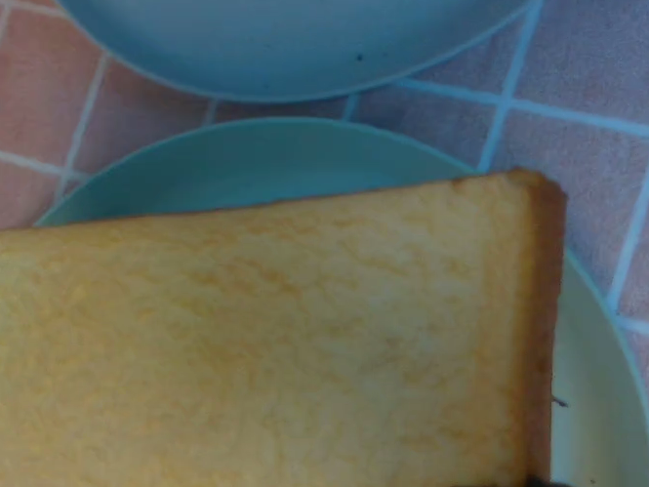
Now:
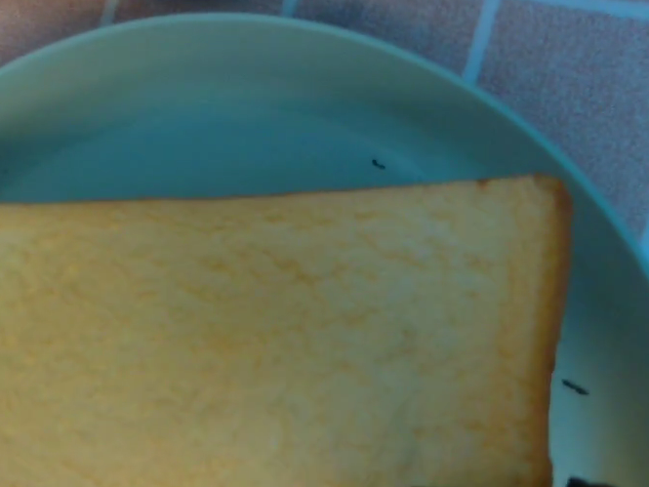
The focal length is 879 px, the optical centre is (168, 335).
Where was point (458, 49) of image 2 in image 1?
[474, 146]
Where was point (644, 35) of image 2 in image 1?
[613, 142]
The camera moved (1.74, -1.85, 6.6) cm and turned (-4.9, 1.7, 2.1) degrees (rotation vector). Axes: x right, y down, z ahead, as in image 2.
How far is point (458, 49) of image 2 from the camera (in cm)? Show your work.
Same point in image 1: (474, 146)
Lens distortion: small
Corrected for the turn = (474, 146) rotated by (4.9, -1.7, -2.1) degrees = (443, 57)
Shift in x = 443 - 458 = -15 px
Pixels from centre = 443 - 168 = 275 px
Depth = (focal length * move right - pixels from centre * move ahead) / shift = (879 * 1.74 - 275 * 6.6) / (-15) = (1529.46 - 1815) / (-15) = -285.54 / (-15) = 19.0 cm
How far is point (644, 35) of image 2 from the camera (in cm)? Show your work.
Same point in image 1: (613, 142)
Lens distortion: small
Corrected for the turn = (613, 142) rotated by (4.9, -1.7, -2.1) degrees = (582, 49)
Shift in x = 582 - 644 = -62 px
Pixels from centre = 582 - 168 = 414 px
Depth = (focal length * move right - pixels from centre * move ahead) / shift = (879 * 1.74 - 414 * 6.6) / (-62) = (1529.46 - 2732.4) / (-62) = -1202.94 / (-62) = 19.4 cm
